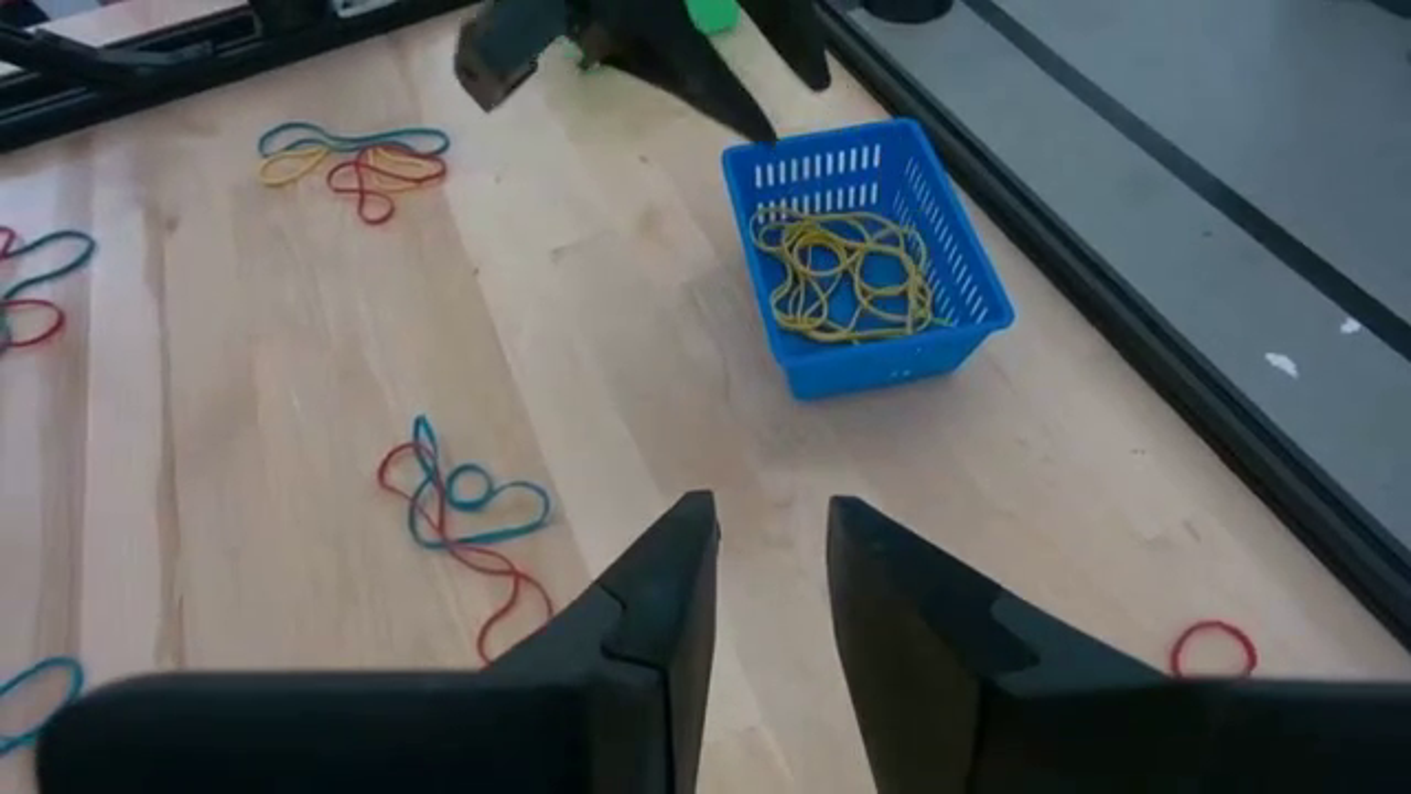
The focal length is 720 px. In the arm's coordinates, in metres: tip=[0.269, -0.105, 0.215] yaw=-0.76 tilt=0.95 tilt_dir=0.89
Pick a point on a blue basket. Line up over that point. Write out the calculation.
Blue basket: pixel (865, 166)
Spot straight below the gripper: (791, 744)
Gap right in the image ≈ 0.063 m
Gap up in the image ≈ 0.303 m
Image right, in the arm's axes = (cos(yaw), sin(yaw)) = (cos(-0.76), sin(-0.76)) = (0.725, -0.689)
Image up, in the arm's axes = (-sin(yaw), cos(yaw)) = (0.689, 0.725)
Move = gap right · image right + gap up · image up = 0.063 · (0.725, -0.689) + 0.303 · (0.689, 0.725) = (0.254, 0.176) m
New position = tip + move = (0.269, -0.105) + (0.254, 0.176) = (0.523, 0.071) m
Distance to move = √(0.254² + 0.176²) = 0.309 m
Lined up to begin with (within 0.02 m)? 0.309 ≥ 0.02, so no
